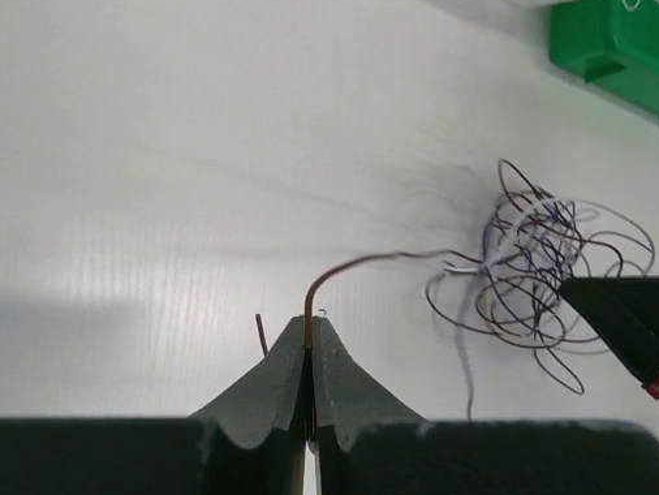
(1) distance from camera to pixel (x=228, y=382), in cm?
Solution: 27.5 cm.
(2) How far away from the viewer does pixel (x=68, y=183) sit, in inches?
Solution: 9.5 in.
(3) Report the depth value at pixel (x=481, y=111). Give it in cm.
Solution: 39.8 cm.
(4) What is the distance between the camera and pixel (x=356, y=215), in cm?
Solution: 32.9 cm.
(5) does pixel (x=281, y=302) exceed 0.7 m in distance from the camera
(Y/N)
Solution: N.
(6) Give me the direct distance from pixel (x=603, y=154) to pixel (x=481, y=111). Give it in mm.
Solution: 160 mm.
